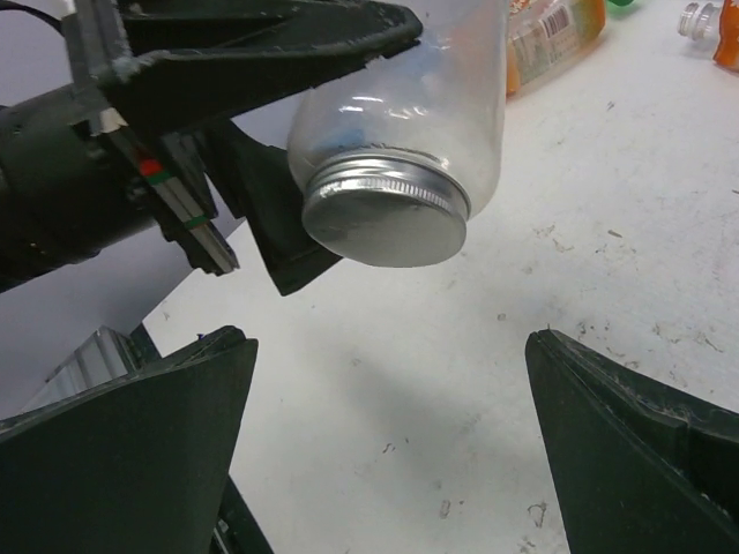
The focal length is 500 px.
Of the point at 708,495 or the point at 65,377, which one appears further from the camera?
the point at 65,377

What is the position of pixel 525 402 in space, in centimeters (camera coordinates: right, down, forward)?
(10.7, 8.6, 33.7)

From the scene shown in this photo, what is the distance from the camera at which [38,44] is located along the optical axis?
476mm

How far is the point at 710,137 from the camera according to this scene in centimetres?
38.6

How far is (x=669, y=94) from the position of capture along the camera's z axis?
0.433 meters

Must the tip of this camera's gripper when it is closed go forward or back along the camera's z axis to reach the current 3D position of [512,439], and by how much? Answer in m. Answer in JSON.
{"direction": "forward", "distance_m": 0.178}

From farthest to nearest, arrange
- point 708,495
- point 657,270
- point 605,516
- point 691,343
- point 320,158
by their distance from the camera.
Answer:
point 657,270, point 691,343, point 320,158, point 605,516, point 708,495

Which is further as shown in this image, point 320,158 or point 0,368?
point 0,368

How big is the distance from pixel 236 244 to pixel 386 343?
10.83 inches

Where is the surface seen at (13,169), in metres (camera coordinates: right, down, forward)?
(-0.114, -0.035, 0.165)

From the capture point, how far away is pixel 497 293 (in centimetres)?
39.9

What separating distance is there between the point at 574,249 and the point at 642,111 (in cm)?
16.1

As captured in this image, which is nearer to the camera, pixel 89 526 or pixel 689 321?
pixel 89 526

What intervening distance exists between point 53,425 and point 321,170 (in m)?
0.097

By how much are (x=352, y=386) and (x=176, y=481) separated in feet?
1.043

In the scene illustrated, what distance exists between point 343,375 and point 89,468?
356mm

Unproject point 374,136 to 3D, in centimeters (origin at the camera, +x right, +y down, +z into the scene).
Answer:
(0.2, -4.1, 14.5)

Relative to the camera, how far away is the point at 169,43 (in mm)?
140

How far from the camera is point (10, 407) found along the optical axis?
61.3 centimetres

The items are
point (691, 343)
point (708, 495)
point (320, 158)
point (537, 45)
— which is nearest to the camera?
point (708, 495)

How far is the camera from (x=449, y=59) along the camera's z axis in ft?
0.494

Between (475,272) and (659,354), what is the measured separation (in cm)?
15.6

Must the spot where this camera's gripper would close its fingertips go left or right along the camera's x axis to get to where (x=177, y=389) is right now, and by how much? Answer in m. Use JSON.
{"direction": "left", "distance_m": 0.044}

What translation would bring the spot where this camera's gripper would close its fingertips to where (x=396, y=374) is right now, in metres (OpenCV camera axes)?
(0.016, 0.060, 0.250)

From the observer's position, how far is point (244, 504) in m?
0.396

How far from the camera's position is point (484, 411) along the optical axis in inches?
13.71

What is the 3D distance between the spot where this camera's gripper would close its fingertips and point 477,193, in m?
0.053
